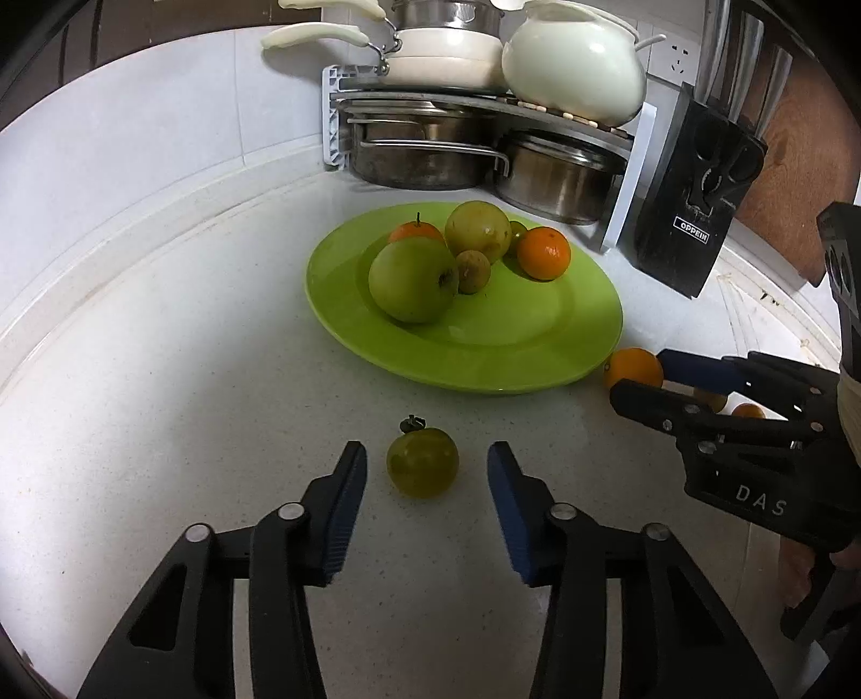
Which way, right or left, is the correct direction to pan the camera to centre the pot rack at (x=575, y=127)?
right

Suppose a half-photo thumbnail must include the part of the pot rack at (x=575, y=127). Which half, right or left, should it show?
right

